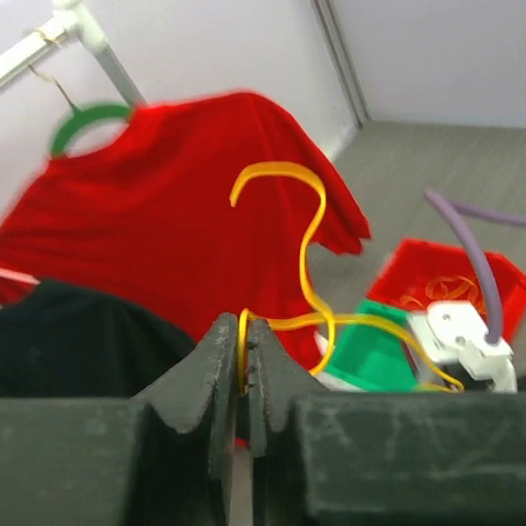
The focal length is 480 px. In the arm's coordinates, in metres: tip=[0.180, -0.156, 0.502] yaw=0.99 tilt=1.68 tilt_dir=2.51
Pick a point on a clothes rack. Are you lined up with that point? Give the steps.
Clothes rack: pixel (71, 24)
Going straight down, the gripper lands: below the picture
Offset right in the picture ~ -0.168 m
Offset up in the picture ~ 0.410 m
Picture right, in the arm's axes = (cos(yaw), sin(yaw)) = (cos(0.99), sin(0.99)) = (0.549, 0.836)
Picture up, in the arm's axes = (-sin(yaw), cos(yaw)) = (-0.836, 0.549)
Move = offset right * picture right + offset up * picture up = -0.168 * (0.549, 0.836) + 0.410 * (-0.836, 0.549) = (-0.435, 0.085) m
New position = tip + move = (0.180, -0.156) + (-0.435, 0.085) = (-0.255, -0.071) m
Distance to move = sqrt((-0.435)**2 + 0.085**2) = 0.443 m
Lined up (within 0.02 m)? 0.443 >= 0.02, so no
